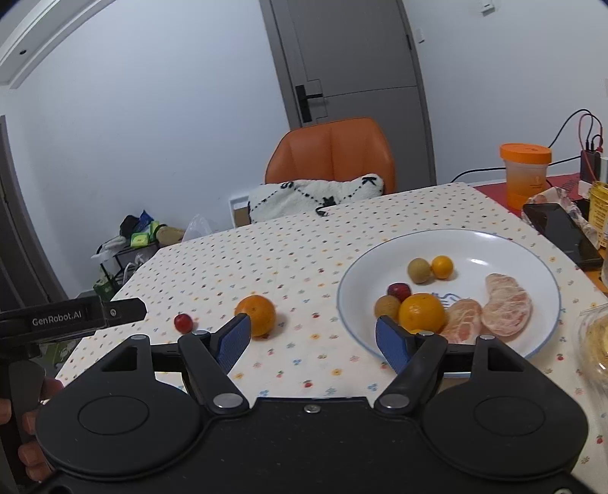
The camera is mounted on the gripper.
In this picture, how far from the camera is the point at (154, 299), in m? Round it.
0.40m
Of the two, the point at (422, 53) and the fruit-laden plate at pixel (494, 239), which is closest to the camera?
The fruit-laden plate at pixel (494, 239)
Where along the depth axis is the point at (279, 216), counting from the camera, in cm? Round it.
94cm
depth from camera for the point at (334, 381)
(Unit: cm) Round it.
22cm
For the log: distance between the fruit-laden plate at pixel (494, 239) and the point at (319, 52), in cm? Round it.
165cm
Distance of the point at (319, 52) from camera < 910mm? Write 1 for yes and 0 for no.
0
